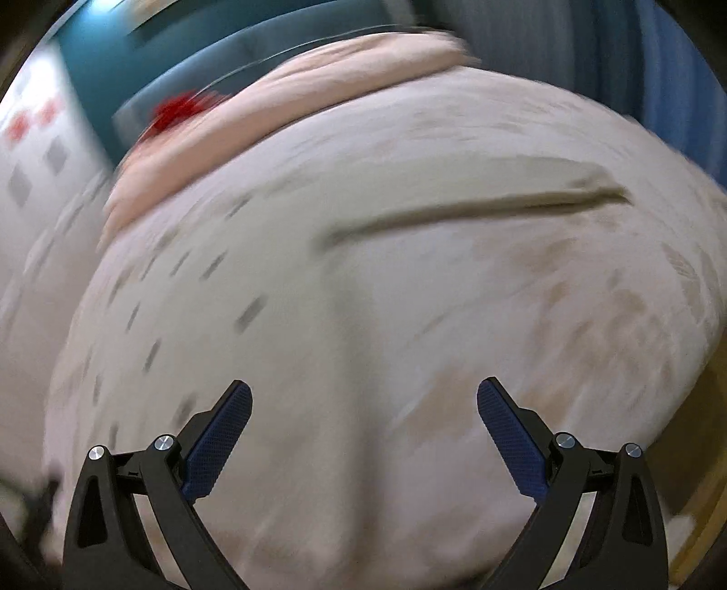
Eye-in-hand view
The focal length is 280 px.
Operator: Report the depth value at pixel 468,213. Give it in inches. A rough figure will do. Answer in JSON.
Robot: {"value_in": 11}
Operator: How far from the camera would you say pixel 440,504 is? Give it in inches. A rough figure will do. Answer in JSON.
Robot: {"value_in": 5}
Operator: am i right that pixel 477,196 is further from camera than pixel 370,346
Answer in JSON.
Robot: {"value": true}
